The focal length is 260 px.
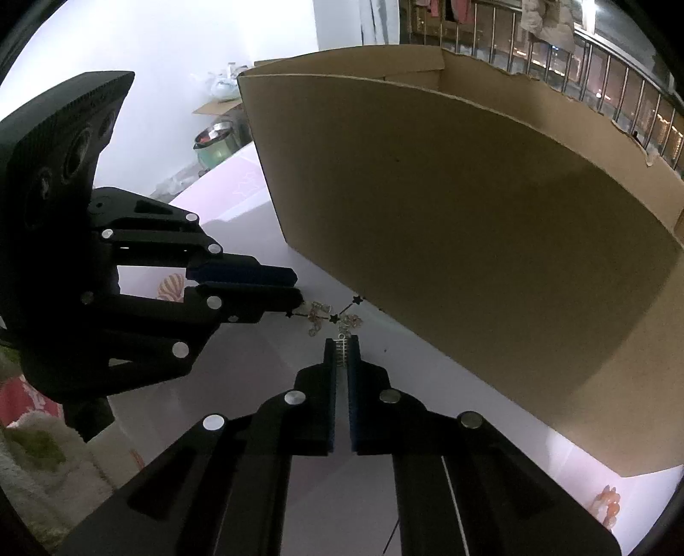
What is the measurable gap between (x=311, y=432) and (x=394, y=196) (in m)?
0.081

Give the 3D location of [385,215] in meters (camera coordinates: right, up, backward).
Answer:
(0.017, 0.026, -0.098)

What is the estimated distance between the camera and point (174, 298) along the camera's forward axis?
0.170 metres

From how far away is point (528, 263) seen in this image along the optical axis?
6.4 cm

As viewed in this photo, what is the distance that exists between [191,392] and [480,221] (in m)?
0.168

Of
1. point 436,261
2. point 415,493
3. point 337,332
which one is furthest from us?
point 337,332

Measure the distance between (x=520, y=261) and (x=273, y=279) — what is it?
0.129m

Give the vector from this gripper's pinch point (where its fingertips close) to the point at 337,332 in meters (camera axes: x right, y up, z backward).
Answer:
(-0.003, 0.008, -0.018)

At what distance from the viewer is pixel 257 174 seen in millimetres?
252

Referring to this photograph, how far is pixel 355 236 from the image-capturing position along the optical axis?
0.122 m

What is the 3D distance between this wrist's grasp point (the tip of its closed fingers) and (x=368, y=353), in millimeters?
17

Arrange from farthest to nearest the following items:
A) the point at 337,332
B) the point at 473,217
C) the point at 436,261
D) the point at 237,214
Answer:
the point at 237,214
the point at 337,332
the point at 436,261
the point at 473,217

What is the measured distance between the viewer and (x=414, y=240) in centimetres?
9.6

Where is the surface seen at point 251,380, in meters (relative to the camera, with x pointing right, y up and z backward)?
(-0.050, -0.054, -0.134)

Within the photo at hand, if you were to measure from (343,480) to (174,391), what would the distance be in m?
0.114

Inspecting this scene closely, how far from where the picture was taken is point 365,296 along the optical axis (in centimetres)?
15.7

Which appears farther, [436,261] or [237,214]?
[237,214]

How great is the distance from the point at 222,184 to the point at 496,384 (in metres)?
0.299

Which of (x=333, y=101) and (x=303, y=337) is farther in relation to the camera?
(x=303, y=337)

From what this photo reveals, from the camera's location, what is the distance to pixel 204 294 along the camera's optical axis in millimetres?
124

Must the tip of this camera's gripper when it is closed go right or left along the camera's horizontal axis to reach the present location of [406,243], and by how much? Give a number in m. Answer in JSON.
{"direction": "right", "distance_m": 0.025}

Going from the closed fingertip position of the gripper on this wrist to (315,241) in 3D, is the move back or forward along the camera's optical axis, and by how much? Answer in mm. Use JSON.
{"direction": "forward", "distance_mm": 24}

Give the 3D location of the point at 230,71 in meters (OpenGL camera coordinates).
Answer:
(-0.503, 0.963, -0.828)

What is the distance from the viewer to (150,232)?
12.3cm

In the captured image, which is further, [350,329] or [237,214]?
[237,214]

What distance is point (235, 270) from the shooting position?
5.45 inches

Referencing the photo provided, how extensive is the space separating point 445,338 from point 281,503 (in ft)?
0.355
